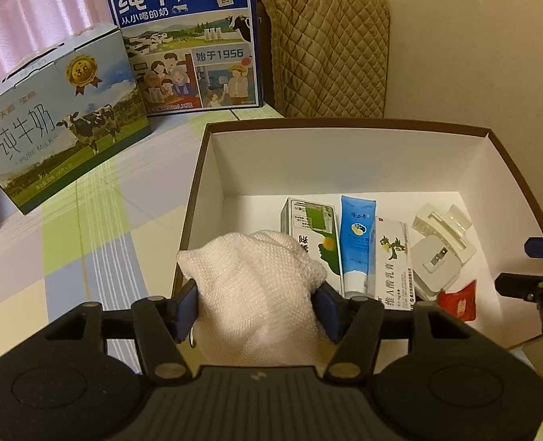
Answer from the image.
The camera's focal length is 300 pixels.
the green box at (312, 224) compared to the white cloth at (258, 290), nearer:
white cloth
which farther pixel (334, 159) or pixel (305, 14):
pixel (305, 14)
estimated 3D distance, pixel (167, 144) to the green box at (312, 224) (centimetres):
28.8
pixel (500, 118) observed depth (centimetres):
52.8
